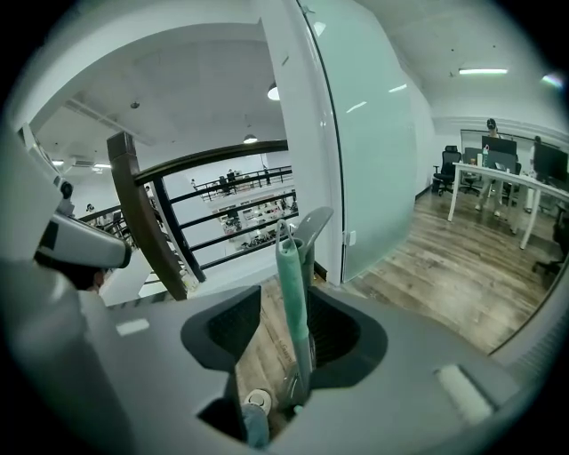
Prompt: In this picture, how far from the camera is the spot at 220,125 in mm?
Response: 3617

Prompt: Tell me the distance from the viewpoint to the spot at 286,334. Report lengths in mm.
Response: 583

Prompt: Give me the difference in range between the spot at 220,123 and the spot at 327,238, the first being farther. Report lengths in mm.
Response: 2847

Prompt: Distance, the spot at 327,238 to the spot at 220,123 in mm?
Response: 5015

Prompt: Tell me whether the spot at 169,151 is closer to the camera than the spot at 383,288. (yes/no)
Response: No.

Prompt: Work out how far the spot at 371,296 is from the camera's viewpoint. Report lengths in mm.
Response: 685

